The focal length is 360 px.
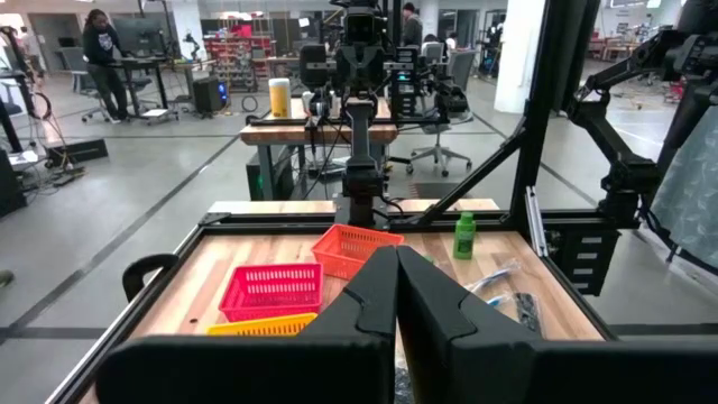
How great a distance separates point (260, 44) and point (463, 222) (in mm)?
4718

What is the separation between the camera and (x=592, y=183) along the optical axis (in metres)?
3.122

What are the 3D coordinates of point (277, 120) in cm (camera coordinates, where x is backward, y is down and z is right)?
(-187.3, -44.0, -43.2)

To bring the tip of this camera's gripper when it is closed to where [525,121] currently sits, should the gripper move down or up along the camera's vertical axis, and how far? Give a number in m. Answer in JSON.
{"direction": "up", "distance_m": 0.188}

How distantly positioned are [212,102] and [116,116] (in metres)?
1.304

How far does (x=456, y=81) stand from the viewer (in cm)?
293.0

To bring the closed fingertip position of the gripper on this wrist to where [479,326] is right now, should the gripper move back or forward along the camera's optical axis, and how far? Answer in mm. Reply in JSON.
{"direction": "back", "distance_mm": 48}

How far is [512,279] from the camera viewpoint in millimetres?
669

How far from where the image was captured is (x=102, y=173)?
364.4 centimetres

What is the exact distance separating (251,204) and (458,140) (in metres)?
3.763

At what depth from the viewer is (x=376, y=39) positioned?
58.9 centimetres

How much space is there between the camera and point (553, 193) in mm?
2959

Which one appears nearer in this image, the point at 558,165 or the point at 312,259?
the point at 312,259

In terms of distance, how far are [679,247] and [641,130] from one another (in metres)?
2.264

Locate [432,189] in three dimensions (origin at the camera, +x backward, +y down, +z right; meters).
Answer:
(-3.138, -0.147, 0.612)

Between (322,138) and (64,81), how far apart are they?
5.323 metres

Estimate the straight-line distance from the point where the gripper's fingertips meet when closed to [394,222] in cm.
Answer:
72.8

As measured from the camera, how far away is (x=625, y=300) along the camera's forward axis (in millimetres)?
1914

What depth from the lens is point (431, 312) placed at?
6.9 cm

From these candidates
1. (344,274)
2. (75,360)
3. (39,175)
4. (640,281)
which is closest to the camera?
(344,274)

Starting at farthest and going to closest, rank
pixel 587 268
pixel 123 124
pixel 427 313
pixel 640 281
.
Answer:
pixel 123 124 > pixel 640 281 > pixel 587 268 > pixel 427 313

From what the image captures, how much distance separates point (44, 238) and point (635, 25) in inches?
234.44

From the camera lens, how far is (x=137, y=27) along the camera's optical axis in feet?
14.096

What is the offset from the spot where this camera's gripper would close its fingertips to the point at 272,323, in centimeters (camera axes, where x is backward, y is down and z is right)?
(-39.6, 14.5, -13.5)

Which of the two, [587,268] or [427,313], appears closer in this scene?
[427,313]

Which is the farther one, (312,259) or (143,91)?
(143,91)

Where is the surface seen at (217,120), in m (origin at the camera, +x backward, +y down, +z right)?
(-5.134, -1.211, -2.045)
